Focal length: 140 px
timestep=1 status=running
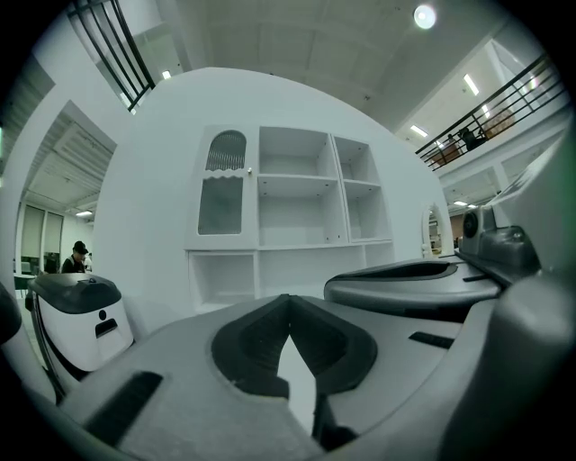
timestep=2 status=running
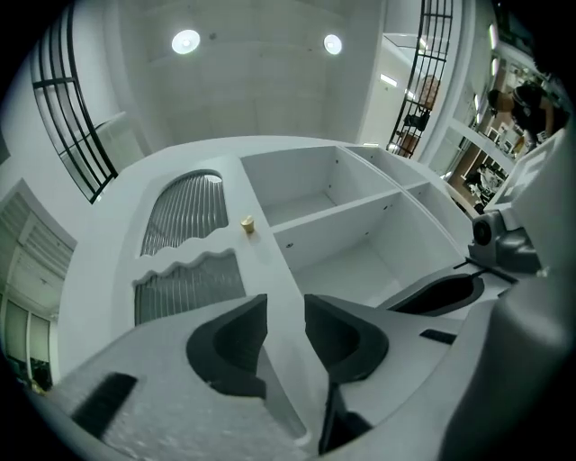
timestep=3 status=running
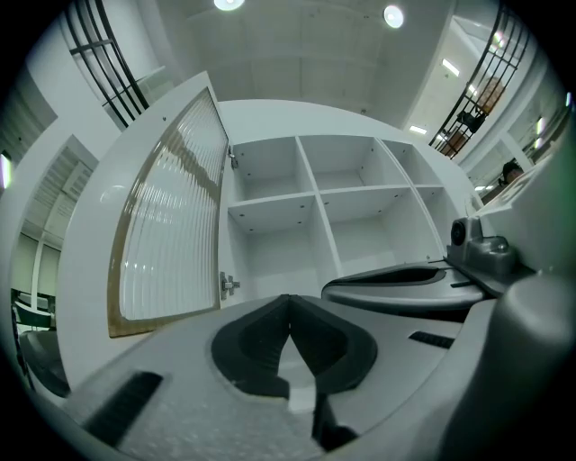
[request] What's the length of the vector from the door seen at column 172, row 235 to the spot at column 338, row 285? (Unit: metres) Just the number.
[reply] 0.221
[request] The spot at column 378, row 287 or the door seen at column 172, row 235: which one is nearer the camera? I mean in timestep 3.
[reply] spot at column 378, row 287
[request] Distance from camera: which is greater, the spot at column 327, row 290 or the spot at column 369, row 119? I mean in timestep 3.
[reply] spot at column 369, row 119
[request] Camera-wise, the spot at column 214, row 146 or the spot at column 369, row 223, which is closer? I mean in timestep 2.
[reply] spot at column 369, row 223
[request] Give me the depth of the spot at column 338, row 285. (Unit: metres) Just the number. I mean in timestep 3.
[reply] 0.094
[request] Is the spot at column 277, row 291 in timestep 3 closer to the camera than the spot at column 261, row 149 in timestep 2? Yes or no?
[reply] Yes.
